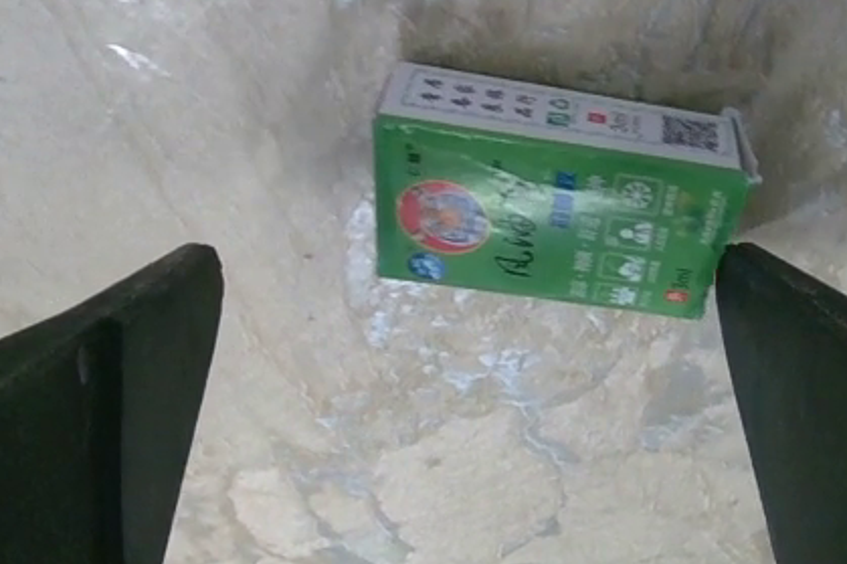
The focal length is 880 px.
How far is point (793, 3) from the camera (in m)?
0.130
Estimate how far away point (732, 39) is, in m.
0.135
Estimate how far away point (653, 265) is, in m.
0.140
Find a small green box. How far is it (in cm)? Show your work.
Location: (558, 195)
Edge pixels: (376, 167), (733, 221)
Size in pixels = sqrt((733 - 376)^2 + (221 - 167)^2) = 361 px
Real size ≈ 5.5 cm
Distance from the camera = focal length * real size / size in pixels = 880 * 5.5 / 361 = 13.4 cm
